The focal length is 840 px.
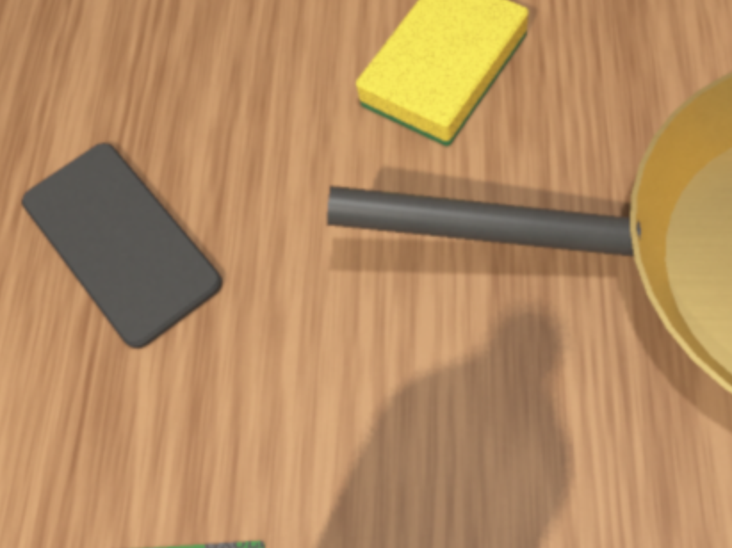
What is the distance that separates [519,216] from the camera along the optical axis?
454 millimetres

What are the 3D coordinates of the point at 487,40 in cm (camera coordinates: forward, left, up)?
(54.7, -7.9, 15.3)

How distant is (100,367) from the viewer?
511 millimetres

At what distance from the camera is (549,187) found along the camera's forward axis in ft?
1.718

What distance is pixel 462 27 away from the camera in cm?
55.4

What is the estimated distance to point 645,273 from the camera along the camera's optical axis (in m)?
0.442

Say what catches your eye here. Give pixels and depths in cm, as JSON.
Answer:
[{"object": "sponge", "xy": [442, 59], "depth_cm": 54.5}, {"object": "phone", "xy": [122, 244], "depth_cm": 53.6}]

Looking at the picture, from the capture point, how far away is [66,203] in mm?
554

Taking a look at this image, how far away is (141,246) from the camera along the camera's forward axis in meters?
0.533

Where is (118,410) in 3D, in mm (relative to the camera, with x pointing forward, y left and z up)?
(497, 142, -79)

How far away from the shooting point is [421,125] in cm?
54.1
